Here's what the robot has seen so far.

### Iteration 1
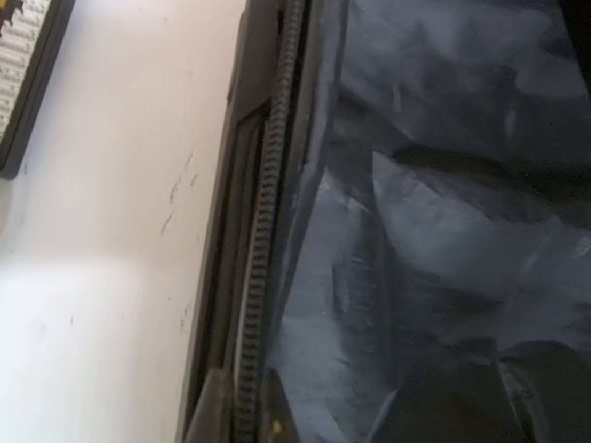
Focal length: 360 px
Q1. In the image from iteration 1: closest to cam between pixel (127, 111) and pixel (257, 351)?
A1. pixel (257, 351)


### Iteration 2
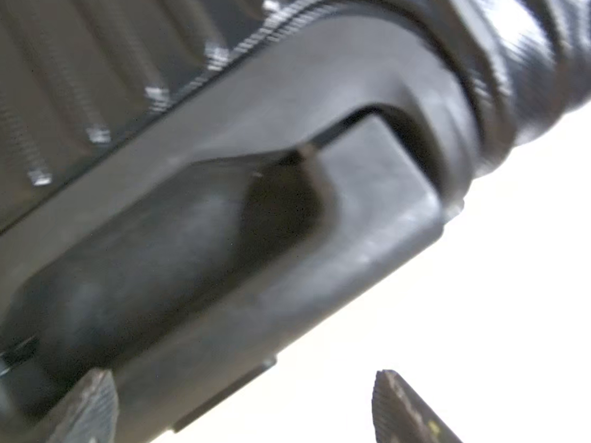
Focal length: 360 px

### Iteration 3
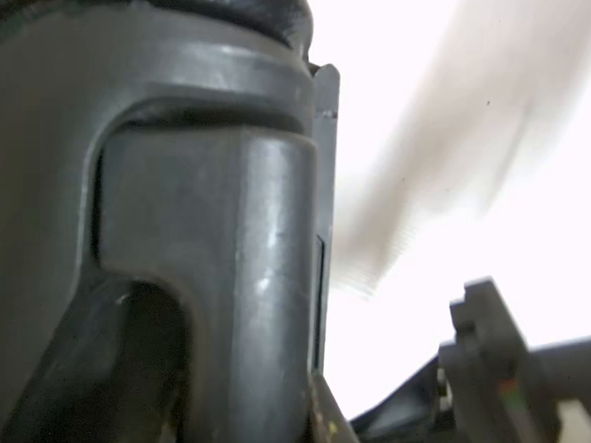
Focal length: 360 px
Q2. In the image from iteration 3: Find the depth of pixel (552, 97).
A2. 28.6 centimetres

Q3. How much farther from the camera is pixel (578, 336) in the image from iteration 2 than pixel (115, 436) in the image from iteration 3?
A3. 25.7 centimetres

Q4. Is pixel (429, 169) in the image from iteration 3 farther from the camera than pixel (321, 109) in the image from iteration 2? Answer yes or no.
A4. yes

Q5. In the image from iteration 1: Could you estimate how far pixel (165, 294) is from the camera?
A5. 17.6 centimetres

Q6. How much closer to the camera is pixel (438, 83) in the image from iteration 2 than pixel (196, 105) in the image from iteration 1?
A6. 8.4 centimetres

